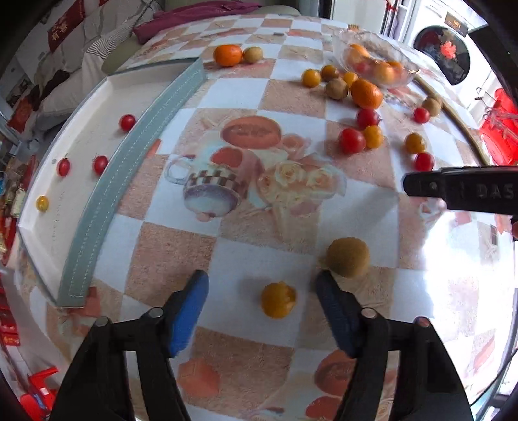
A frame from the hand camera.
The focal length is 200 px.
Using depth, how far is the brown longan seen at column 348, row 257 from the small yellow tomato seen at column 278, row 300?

Approximately 4.6 centimeters.

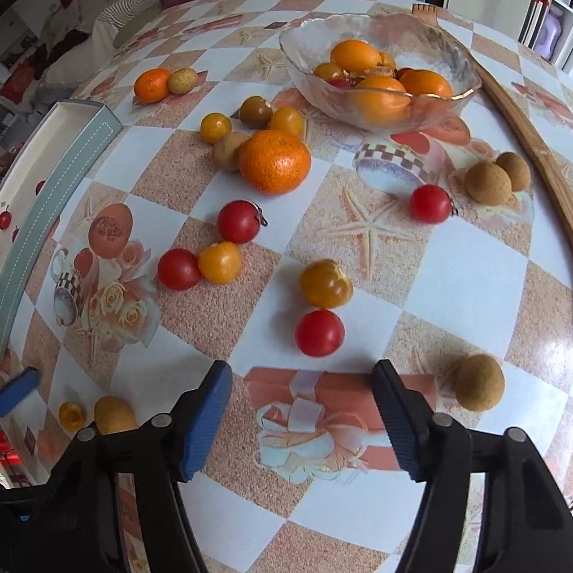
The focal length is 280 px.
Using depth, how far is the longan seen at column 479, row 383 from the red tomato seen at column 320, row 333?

Approximately 7.4 centimeters.

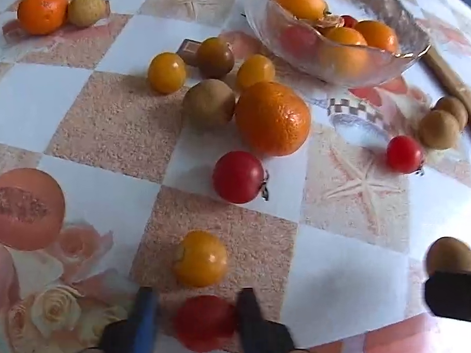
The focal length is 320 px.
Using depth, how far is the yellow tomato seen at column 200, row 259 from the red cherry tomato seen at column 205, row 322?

Approximately 2.4 centimeters.

